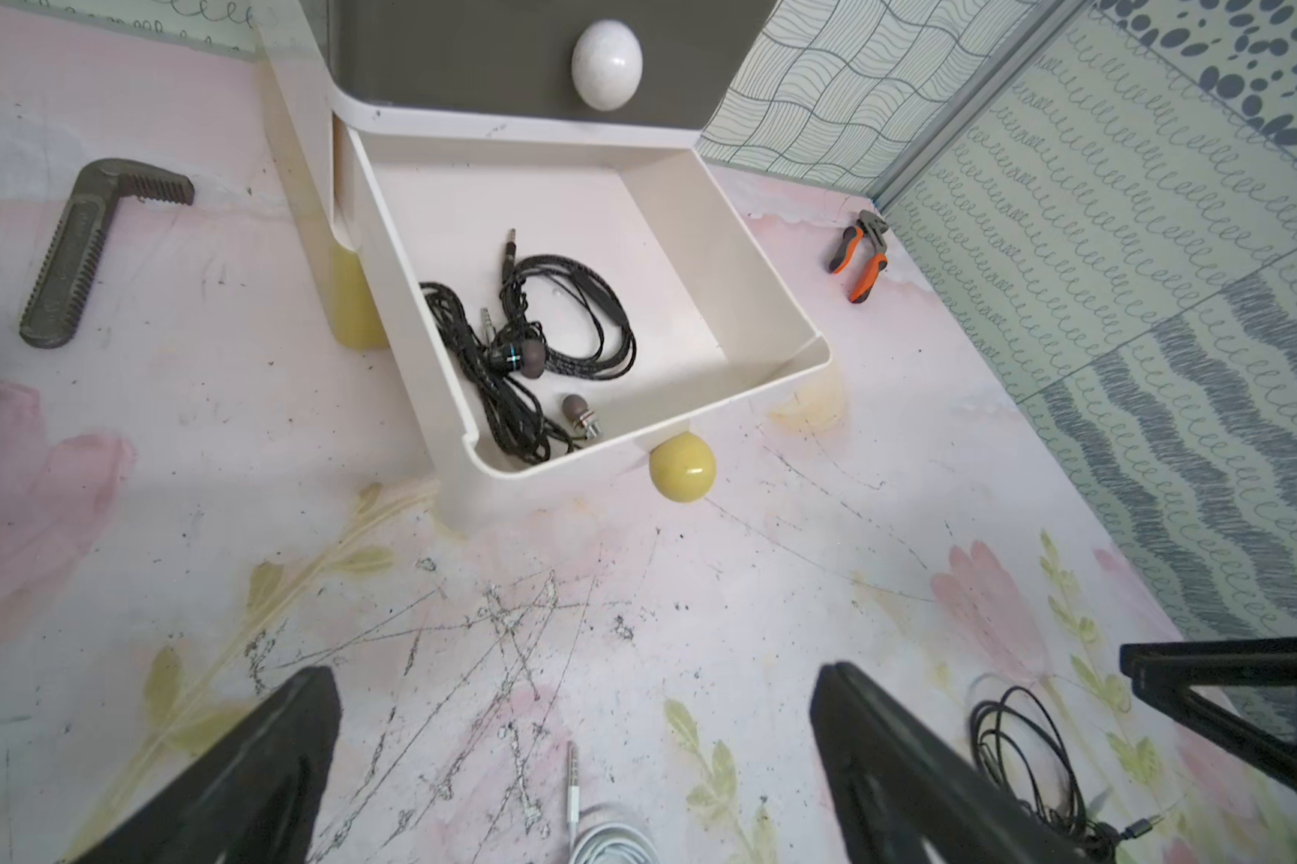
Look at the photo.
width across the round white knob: 28 mm.
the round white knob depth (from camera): 196 mm.
